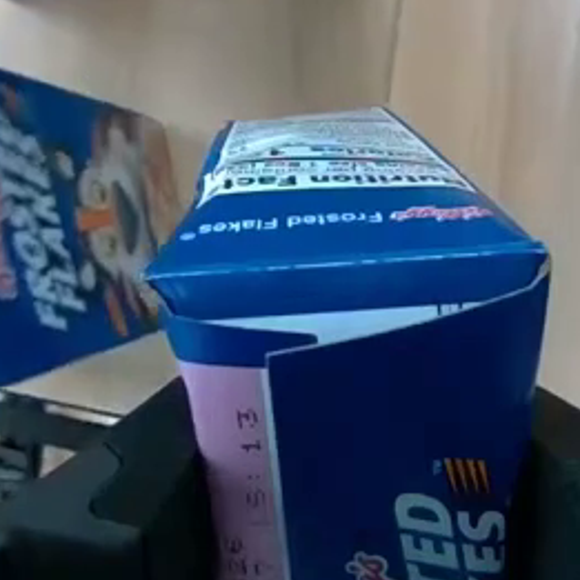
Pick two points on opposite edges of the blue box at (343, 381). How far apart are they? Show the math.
Physical span ≈ 3.5 cm
Endpoints: (185, 381), (534, 381)
Span in pixels = 534 − 185 = 349 px
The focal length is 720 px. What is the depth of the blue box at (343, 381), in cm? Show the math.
Depth = focal length × physical span ÷ span in pixels = 720 × 3.5 ÷ 349 = 7.2 cm
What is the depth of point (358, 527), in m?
0.074
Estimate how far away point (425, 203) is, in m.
0.079
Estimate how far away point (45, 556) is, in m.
0.040
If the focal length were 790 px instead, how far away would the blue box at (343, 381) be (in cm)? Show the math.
Depth = focal length × physical span ÷ span in pixels = 790 × 3.5 ÷ 349 = 7.9 cm
